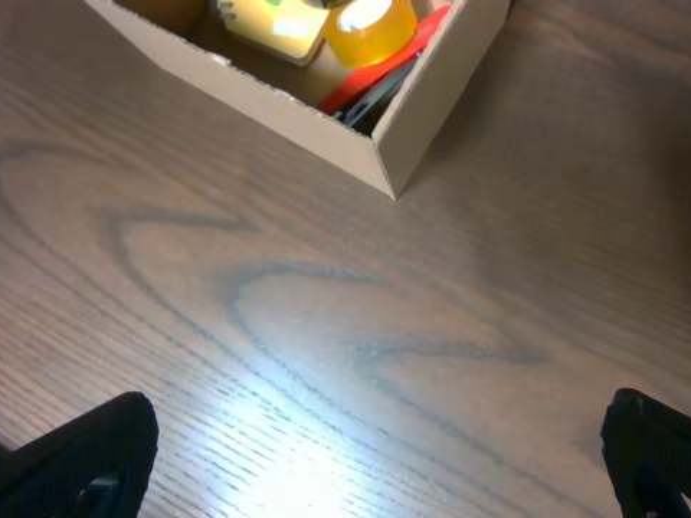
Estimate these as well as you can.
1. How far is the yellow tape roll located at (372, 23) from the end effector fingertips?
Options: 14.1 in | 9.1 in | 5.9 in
9.1 in
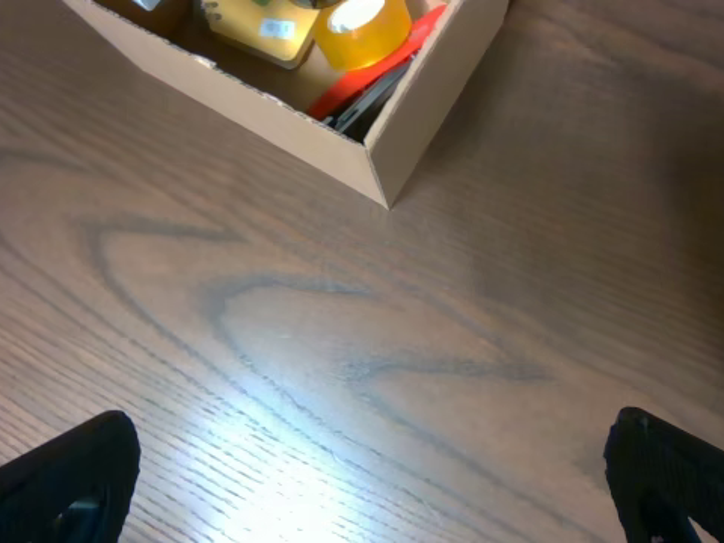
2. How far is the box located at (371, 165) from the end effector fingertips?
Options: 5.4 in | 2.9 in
5.4 in
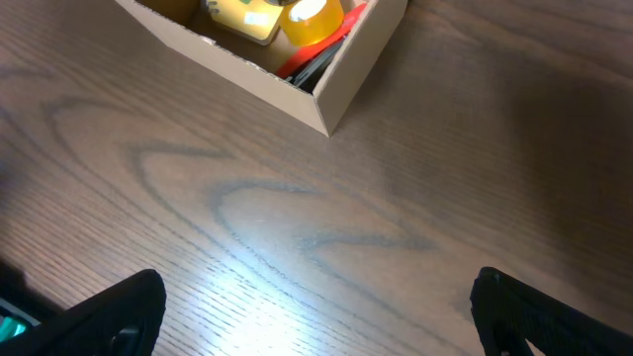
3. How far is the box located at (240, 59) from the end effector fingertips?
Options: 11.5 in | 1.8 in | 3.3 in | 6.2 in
6.2 in
